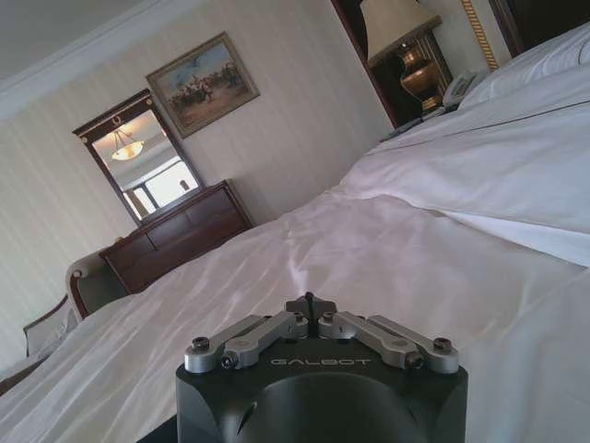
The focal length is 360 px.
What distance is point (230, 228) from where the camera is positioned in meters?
2.872

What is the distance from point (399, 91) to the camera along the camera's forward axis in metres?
3.083

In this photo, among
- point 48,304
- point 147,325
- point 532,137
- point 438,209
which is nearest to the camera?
point 532,137

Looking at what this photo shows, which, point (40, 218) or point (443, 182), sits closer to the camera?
point (443, 182)

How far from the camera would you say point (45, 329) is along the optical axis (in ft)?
10.545

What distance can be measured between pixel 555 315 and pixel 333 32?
3.412 m

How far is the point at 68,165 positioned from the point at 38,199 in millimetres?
410

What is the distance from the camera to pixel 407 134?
41.72 inches

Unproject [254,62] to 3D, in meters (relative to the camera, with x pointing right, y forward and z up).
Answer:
(-0.309, 3.153, 1.422)

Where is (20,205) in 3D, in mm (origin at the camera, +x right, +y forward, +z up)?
(-2371, 3156, 171)

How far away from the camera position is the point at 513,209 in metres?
0.357

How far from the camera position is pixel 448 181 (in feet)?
1.690

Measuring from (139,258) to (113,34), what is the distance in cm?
190.0

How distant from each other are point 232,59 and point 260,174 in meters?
1.023

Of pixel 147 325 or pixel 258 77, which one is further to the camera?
pixel 258 77

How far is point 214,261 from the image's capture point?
3.815 ft

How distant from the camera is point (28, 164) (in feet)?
10.220

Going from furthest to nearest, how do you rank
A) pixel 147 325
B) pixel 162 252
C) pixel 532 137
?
pixel 162 252 > pixel 147 325 > pixel 532 137

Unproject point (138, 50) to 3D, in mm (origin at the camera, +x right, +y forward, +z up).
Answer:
(-1294, 3067, 1492)

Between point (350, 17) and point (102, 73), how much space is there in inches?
85.11

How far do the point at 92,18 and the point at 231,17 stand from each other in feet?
3.582

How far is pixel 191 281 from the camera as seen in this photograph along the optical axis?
1052 millimetres

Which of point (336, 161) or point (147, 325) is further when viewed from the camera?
point (336, 161)
